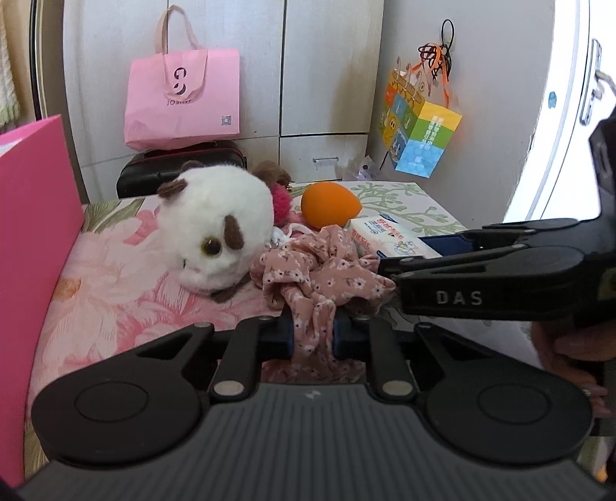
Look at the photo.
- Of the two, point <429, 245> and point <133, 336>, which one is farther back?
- point <429, 245>
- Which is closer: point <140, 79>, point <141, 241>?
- point <141, 241>
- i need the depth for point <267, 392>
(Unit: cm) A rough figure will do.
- 6 centimeters
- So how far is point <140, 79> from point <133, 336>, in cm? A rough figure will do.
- 74 centimeters
